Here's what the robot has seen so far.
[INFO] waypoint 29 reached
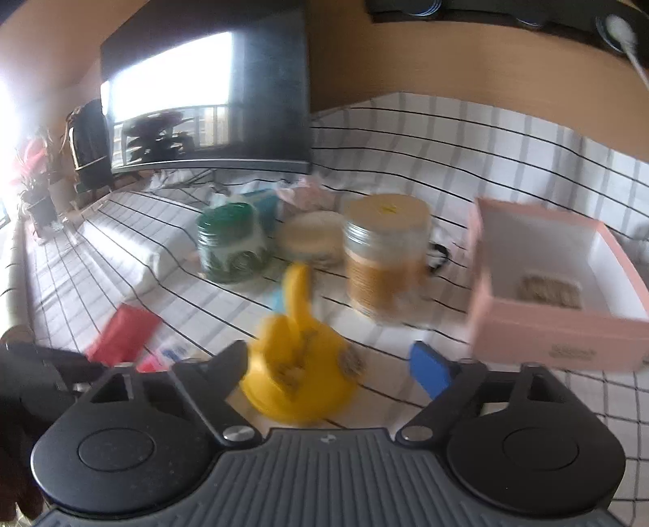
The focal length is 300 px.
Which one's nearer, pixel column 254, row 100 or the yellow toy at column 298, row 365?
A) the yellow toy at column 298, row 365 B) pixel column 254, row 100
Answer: A
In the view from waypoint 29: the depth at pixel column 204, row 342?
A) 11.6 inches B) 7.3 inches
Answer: A
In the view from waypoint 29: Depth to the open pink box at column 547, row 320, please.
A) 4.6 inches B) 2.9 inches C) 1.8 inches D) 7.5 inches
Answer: D
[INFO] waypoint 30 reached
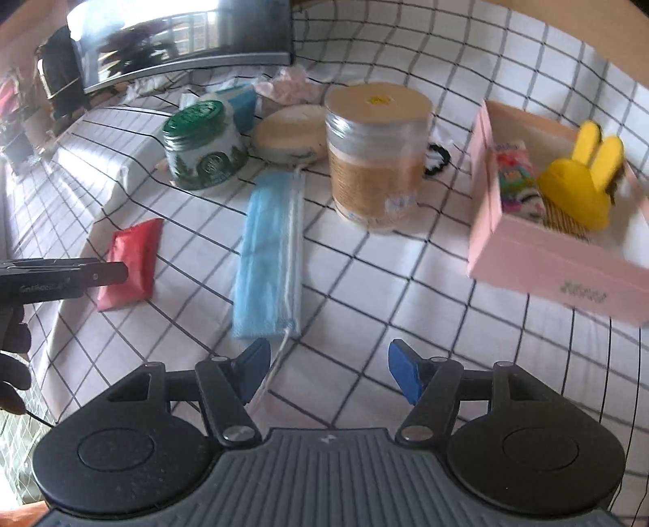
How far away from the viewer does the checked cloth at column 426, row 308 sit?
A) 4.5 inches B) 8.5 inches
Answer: B
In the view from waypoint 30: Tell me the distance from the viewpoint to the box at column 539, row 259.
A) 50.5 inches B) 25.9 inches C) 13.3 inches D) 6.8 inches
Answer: D
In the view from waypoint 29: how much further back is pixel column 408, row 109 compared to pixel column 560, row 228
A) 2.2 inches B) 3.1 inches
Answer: B
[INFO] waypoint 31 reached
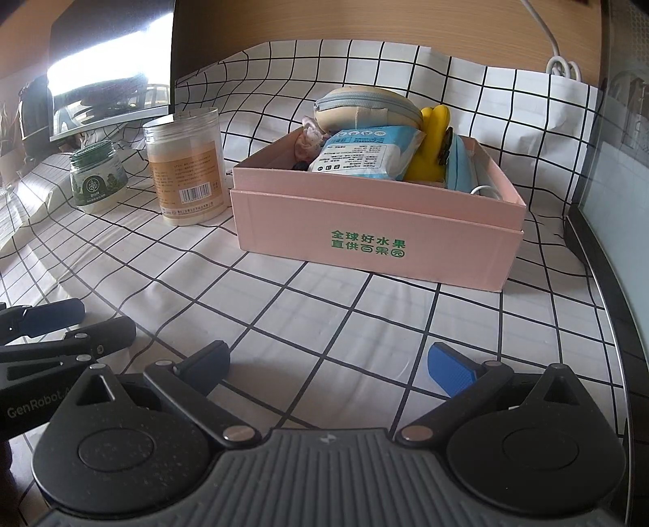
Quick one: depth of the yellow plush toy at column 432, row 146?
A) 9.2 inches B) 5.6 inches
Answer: A
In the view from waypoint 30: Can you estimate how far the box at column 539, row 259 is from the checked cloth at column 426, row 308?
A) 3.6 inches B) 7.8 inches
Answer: A
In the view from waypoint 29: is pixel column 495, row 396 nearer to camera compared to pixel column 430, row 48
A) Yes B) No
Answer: A
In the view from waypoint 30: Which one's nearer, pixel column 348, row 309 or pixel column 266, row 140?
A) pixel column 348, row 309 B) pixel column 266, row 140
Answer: A
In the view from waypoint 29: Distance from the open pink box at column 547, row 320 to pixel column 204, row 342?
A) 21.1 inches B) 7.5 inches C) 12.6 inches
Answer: C
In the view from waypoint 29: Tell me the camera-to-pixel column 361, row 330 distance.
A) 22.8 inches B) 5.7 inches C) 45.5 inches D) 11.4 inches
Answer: D
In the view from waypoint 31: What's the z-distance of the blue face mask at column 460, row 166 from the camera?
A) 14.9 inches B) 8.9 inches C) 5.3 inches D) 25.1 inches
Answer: B
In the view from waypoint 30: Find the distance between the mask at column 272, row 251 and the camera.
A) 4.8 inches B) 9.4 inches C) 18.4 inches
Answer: B
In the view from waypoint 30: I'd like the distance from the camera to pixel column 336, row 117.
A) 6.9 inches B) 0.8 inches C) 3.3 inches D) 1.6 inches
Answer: A
